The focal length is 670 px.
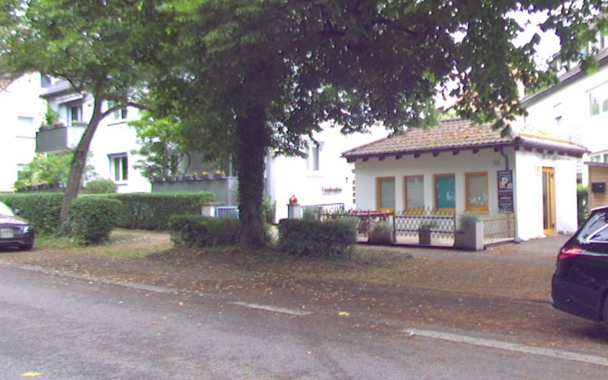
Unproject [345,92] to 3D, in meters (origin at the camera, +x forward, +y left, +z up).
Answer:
(17.09, -1.08, 2.43)

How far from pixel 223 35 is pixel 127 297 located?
13.1 ft

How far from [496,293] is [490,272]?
2.37 metres

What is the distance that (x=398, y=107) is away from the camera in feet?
49.2

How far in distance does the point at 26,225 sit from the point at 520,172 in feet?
45.2

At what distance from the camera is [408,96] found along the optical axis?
1446cm

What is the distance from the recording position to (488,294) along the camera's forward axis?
9804mm

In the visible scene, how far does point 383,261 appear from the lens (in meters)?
13.7

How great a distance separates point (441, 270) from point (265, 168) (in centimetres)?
470

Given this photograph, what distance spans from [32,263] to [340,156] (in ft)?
46.7

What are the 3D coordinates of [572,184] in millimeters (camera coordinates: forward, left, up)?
(20920, -8742, 155)

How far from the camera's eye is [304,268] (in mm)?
12936

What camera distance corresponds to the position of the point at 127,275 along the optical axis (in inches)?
526

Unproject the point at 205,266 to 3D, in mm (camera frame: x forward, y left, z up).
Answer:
(14504, 2016, -1568)

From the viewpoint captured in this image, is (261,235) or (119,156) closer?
(261,235)

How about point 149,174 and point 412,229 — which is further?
point 149,174

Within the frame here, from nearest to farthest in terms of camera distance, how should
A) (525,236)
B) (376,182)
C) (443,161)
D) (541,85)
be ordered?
(541,85), (525,236), (443,161), (376,182)

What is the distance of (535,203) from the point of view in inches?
747

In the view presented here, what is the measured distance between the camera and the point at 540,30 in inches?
349

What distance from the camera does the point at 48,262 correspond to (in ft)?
54.7

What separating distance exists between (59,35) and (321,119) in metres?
6.66

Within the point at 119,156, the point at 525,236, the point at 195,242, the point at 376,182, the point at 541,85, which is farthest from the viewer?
the point at 119,156

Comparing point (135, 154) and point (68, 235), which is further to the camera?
point (135, 154)
